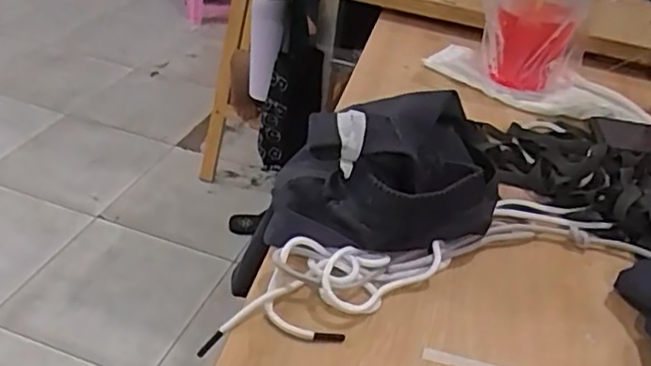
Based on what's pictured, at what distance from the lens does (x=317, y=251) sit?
1.802ft

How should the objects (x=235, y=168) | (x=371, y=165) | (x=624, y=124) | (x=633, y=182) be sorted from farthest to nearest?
(x=235, y=168) > (x=624, y=124) > (x=633, y=182) > (x=371, y=165)

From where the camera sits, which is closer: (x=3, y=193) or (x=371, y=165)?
(x=371, y=165)

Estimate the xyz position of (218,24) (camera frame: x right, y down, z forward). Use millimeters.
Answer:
(-453, -667, 2748)

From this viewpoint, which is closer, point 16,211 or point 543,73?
point 543,73

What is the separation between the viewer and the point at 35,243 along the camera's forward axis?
1.651 m

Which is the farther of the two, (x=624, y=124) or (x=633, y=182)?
(x=624, y=124)

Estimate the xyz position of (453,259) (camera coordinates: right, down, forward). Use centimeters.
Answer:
(11.3, 6.7, 57.9)

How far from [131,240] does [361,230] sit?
127.9 centimetres

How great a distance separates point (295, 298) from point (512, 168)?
1.011 feet

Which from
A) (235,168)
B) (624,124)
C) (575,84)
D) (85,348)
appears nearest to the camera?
(624,124)

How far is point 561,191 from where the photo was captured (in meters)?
0.657

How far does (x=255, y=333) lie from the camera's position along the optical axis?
1.612ft

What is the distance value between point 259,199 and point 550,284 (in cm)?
138.5

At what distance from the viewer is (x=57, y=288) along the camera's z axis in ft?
5.051

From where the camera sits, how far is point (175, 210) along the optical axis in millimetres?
1829

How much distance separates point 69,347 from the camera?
4.619 feet

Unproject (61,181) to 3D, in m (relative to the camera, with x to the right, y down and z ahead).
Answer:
(-0.752, -0.005, 1.856)

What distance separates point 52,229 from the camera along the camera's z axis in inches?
65.67

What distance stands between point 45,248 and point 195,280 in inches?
15.51

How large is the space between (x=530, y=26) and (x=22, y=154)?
1.590 metres

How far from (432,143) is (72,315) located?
45.29 inches

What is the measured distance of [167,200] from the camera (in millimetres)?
1861
